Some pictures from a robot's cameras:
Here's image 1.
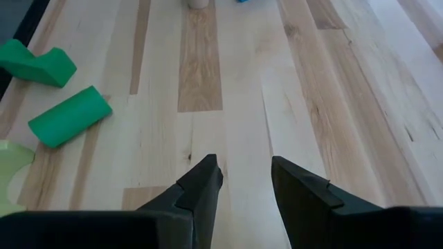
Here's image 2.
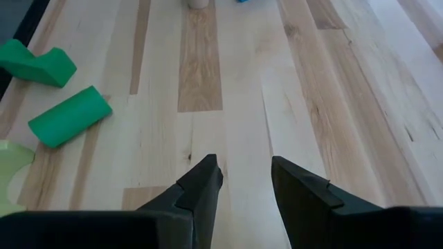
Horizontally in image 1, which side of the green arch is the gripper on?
right
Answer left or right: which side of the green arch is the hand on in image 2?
right
